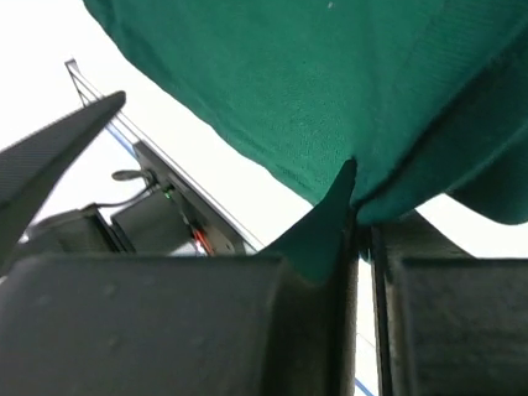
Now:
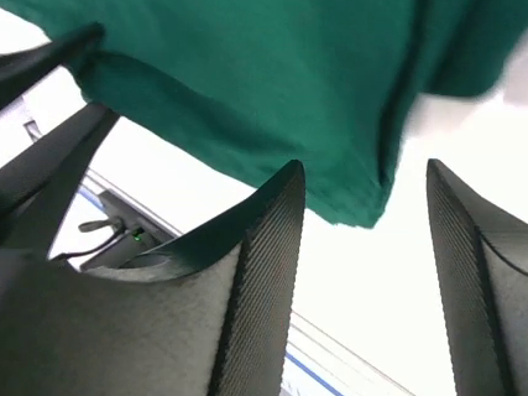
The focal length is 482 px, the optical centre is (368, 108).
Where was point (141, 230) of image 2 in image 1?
[171, 187]
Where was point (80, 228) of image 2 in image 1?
[114, 176]
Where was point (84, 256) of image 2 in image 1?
[116, 207]
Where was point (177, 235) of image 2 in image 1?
[205, 202]
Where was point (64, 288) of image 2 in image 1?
on the gripper
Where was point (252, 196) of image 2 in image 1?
on the gripper
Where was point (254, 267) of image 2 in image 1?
on the gripper
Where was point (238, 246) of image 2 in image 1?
on the gripper
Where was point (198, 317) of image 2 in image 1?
on the gripper
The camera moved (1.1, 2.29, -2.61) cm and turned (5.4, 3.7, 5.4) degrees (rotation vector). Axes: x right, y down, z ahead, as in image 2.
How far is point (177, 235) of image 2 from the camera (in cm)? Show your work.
Match in image 1: (205, 202)
Lens distortion: small
With the camera's turn undone = (205, 202) rotated by (-5.4, -3.7, -5.4) degrees = (177, 270)
Shift in y = 270 − 235 = 35 px
Pixels from centre = 270 − 108 = 162 px
Depth = (focal length × move down − pixels from centre × move ahead) / shift = (482 × 2.29 − 162 × (-2.61)) / 35 = (1103.78 − (-422.82)) / 35 = 1526.6 / 35 = 43.6 cm
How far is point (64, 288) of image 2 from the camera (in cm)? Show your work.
Match in image 1: it moves with the camera, so can't triangulate
Depth ≈ 3.7 cm
